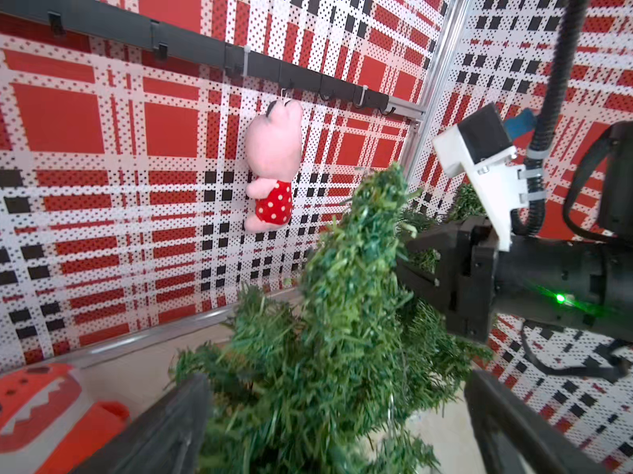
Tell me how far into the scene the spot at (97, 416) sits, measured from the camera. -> 336 mm.
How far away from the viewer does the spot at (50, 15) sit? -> 266 mm.
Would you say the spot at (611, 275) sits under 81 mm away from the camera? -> Nope.
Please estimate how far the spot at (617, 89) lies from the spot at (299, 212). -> 618 mm.
